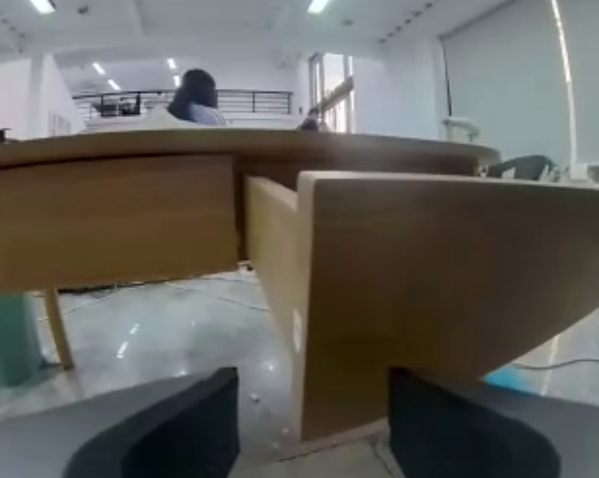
(1) Between the surface at <117, 276> and the surface at <92, 24>, which is nearer the lens?
(a) the surface at <117, 276> (b) the surface at <92, 24>
Solution: a
(2) Is the surface at <374, 0> farther from the camera than the surface at <545, 59>?
(a) Yes (b) No
Solution: a
(3) I want to know how far the surface at <104, 265> is from the camera.
(a) 0.25 meters (b) 0.12 meters
Solution: a
(4) From the camera's point of view, is the surface at <312, 74> more than 10 meters away?
(a) No (b) Yes
Solution: a
(5) Guess how far the surface at <531, 35> is from the lens.
(a) 0.82 meters (b) 1.36 meters (c) 2.26 meters (d) 0.49 meters
Solution: c
(6) Between the surface at <104, 265> and the surface at <531, 35>, what's the distance?
(a) 22.40 meters (b) 4.05 meters (c) 12.66 meters (d) 7.16 meters
Solution: b
